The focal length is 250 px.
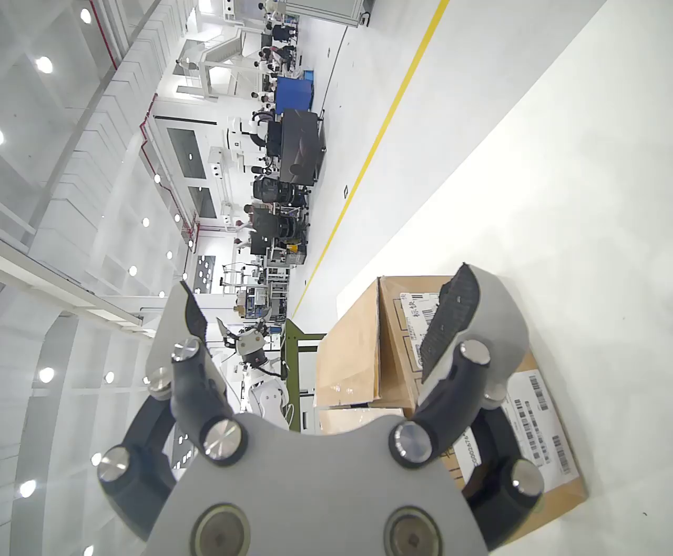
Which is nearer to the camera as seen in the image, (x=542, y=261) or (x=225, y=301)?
(x=542, y=261)

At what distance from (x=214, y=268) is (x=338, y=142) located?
551.1 centimetres

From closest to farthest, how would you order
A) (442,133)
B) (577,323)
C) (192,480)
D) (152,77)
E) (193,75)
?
(192,480) < (577,323) < (442,133) < (152,77) < (193,75)

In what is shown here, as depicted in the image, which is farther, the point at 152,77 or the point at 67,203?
the point at 152,77

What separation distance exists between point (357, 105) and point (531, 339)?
9.555ft

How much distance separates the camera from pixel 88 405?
4419mm

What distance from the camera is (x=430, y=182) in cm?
139.9

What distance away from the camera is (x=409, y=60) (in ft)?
5.227

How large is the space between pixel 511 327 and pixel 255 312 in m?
6.576

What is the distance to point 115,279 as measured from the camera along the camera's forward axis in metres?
5.204

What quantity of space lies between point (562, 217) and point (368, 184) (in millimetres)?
2140

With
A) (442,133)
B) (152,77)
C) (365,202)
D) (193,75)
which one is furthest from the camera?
(193,75)

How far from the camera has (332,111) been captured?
3.525 m

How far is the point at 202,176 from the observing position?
6989 mm

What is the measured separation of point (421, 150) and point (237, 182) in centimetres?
608.5

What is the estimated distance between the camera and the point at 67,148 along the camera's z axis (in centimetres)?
389.2

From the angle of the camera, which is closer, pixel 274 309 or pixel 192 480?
pixel 192 480

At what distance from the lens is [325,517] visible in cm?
4.5

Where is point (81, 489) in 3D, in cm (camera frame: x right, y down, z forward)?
(-431.7, 390.3, 387.8)

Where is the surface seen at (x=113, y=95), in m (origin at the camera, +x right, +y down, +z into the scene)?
(-3.905, -3.185, 4.293)

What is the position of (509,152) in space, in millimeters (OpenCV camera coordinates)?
(211, -133, 274)

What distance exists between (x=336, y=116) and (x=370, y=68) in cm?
117.5

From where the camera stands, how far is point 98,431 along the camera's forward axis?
453.1 centimetres
